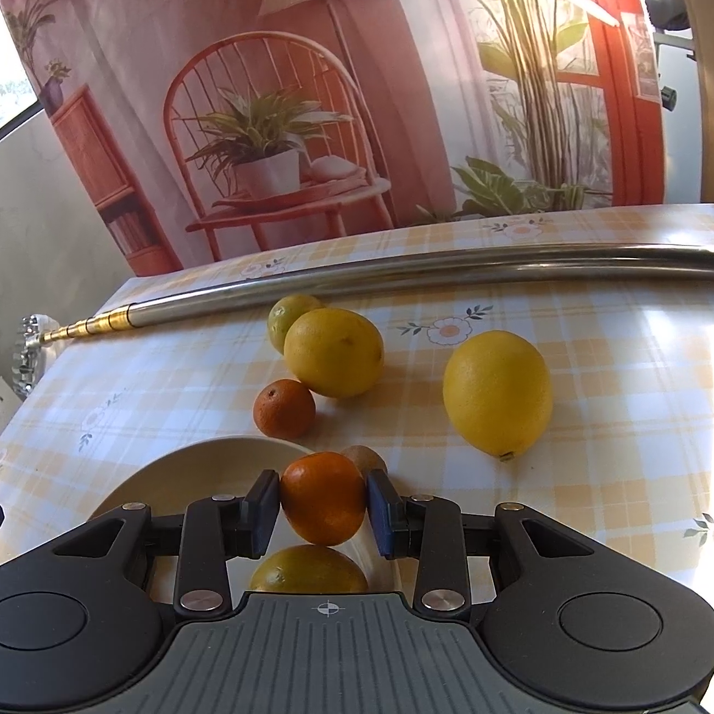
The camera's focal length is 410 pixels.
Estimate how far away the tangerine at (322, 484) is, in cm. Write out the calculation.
Physical size ~ 3.1 cm
Endpoints: (322, 452), (322, 545)
Apparent size = 545 - 452 = 93 px
Depth = focal length * physical size / apparent size = 410 * 3.1 / 93 = 13.7 cm
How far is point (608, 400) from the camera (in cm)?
18.8
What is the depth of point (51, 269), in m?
1.085
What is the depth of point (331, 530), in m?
0.127
